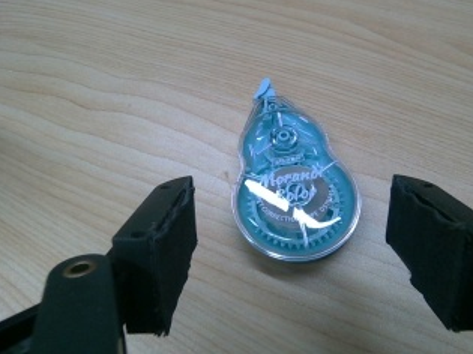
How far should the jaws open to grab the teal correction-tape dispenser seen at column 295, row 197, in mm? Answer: Just about 49 mm.
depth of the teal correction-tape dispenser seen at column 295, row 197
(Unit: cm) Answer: Close to 12.9 cm.
